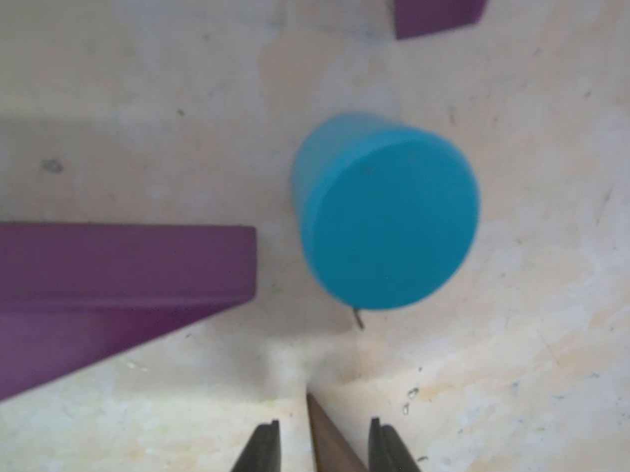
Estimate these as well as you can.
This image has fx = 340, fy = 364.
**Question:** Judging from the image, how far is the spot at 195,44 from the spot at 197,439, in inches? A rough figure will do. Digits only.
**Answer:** 4

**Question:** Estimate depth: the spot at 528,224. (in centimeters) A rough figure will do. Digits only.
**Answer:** 9

